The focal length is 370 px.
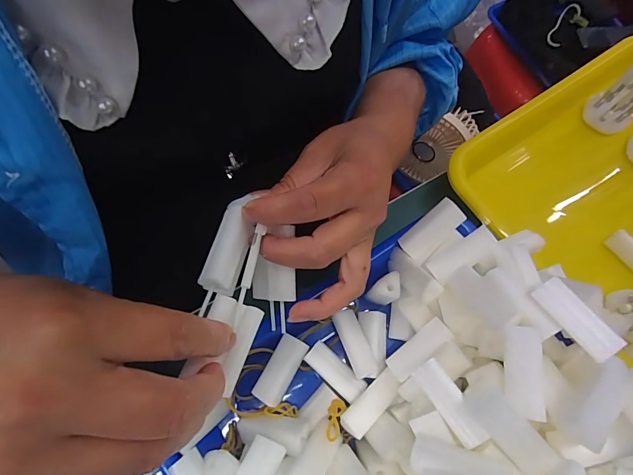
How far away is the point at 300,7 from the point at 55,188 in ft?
0.567

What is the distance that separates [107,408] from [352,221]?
14.1cm

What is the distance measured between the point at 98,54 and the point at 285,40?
9.9cm

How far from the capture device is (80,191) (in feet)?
0.703

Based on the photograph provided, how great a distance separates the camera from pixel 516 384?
0.190 meters

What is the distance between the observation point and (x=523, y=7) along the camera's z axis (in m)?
0.787

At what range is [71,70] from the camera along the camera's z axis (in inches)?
7.36

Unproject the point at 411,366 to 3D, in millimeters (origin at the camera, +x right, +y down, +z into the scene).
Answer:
(61, 83, 237)

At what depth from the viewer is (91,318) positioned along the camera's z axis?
0.412 ft

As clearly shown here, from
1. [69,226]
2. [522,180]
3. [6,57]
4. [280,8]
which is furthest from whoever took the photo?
[522,180]

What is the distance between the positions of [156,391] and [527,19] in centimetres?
97.3

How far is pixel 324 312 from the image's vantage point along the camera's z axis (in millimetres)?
220

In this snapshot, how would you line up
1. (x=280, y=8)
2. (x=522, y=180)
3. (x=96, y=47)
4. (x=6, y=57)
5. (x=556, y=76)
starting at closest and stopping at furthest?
(x=6, y=57) → (x=96, y=47) → (x=280, y=8) → (x=522, y=180) → (x=556, y=76)

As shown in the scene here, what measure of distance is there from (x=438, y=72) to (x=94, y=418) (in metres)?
0.340

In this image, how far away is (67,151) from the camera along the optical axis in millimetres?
196

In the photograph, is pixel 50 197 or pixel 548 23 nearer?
pixel 50 197

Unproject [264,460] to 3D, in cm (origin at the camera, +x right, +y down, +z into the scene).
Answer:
(-3.0, 13.2, 21.9)

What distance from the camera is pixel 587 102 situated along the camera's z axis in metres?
0.328

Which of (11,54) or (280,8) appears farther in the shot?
(280,8)

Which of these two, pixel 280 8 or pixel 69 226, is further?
pixel 69 226

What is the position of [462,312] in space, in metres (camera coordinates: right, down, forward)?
(0.091, 0.047, 0.230)

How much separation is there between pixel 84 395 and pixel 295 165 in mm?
158

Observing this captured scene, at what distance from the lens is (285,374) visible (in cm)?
25.0
